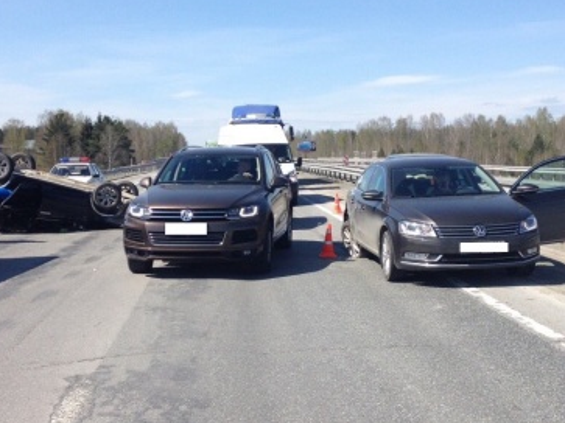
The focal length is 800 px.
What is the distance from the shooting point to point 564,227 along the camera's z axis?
1092 cm

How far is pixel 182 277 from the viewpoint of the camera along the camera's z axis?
432 inches

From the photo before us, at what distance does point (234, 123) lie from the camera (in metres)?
30.8

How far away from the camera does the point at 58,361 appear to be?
21.5 feet

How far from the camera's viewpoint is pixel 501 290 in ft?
31.0

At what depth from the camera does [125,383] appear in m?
5.87

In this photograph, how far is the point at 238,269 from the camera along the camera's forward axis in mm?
11712

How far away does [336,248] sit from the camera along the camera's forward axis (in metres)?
14.4

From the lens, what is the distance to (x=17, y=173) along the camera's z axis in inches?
684

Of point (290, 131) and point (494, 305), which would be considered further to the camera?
point (290, 131)

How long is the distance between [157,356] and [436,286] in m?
4.37

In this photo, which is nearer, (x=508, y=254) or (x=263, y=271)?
(x=508, y=254)

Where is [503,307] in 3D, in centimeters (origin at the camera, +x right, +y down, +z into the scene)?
(233, 101, 840)

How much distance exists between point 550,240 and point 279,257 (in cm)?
434

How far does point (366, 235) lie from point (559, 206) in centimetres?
269

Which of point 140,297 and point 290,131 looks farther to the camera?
point 290,131

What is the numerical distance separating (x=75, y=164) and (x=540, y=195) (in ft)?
88.3

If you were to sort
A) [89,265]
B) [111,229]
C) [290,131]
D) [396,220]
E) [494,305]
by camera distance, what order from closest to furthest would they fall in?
[494,305] → [396,220] → [89,265] → [111,229] → [290,131]

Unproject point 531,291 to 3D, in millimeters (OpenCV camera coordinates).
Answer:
(2917, 940, 9355)

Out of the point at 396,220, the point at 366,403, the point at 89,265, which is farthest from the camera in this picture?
the point at 89,265

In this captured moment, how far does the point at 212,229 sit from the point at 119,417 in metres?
5.44

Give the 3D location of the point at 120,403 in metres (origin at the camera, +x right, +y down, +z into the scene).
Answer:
(-1.09, 1.30, 5.39)

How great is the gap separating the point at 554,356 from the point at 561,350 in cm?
23
